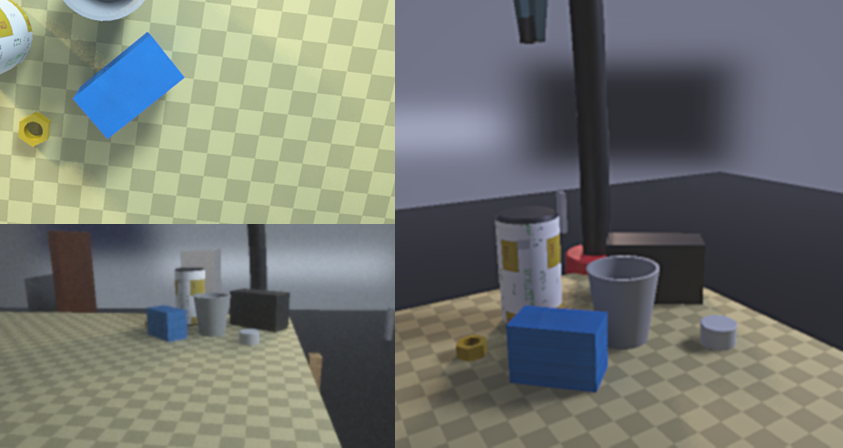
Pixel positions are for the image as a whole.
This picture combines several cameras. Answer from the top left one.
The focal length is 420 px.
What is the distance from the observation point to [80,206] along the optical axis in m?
0.396

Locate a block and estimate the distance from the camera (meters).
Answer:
(127, 85), 0.323 meters

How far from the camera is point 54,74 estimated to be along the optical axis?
364 millimetres

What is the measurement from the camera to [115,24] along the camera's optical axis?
363mm

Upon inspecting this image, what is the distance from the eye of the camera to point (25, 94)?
0.364 m

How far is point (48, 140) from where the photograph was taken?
1.236 ft

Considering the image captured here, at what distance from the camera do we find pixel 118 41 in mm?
367

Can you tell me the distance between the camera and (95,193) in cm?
39.6

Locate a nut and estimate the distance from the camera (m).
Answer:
(27, 135), 0.364 m

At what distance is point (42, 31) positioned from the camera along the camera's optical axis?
1.161ft

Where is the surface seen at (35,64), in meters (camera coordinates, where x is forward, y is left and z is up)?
(0.359, 0.143, 0.042)
